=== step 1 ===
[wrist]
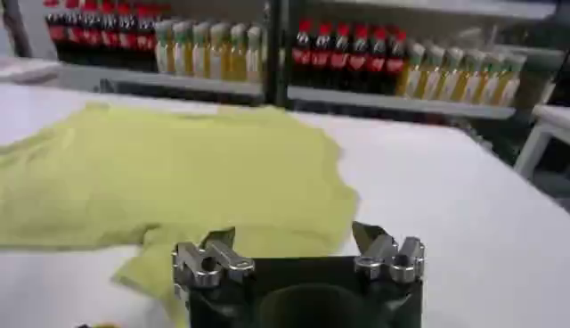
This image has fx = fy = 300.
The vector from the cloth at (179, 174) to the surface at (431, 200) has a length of 31.6 cm.
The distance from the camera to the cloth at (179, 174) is 37.0 cm.
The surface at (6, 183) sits 32.9 cm from the camera.
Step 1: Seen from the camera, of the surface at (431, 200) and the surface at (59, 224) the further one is the surface at (431, 200).
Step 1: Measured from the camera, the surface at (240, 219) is 31.1 cm away.
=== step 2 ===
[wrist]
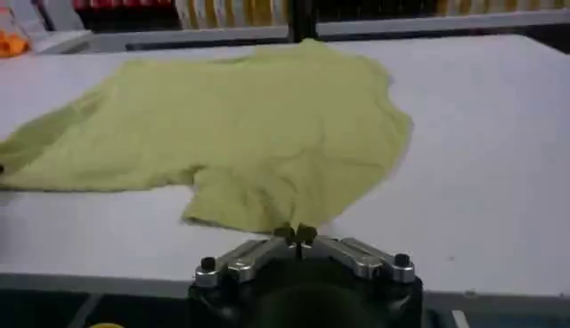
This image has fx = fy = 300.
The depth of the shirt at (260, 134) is 36.1 cm.
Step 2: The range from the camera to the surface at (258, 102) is 43.5 cm.
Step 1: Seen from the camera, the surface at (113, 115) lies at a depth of 50.8 cm.
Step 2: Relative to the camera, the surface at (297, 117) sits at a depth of 39.1 cm.
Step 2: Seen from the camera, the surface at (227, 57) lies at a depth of 60.7 cm.
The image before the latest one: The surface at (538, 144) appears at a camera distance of 99.8 cm.
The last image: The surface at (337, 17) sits 107.8 cm from the camera.
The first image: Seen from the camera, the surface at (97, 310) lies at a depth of 21.5 cm.
